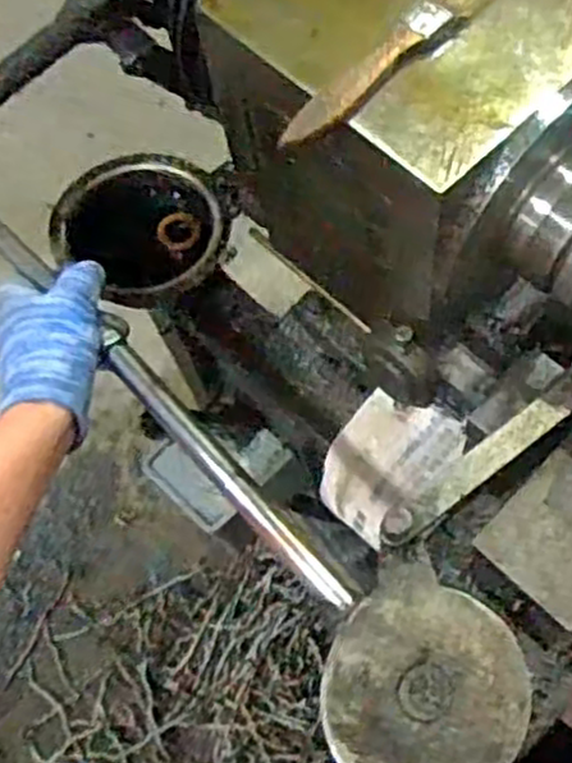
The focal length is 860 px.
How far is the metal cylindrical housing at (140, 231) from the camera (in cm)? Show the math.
Endpoints: (47, 231), (230, 231)
Real size ~ 14.7 cm
Size in pixels = 230 - 47 = 183 px
Depth = focal length * real size / size in pixels = 860 * 14.7 / 183 = 69.1 cm
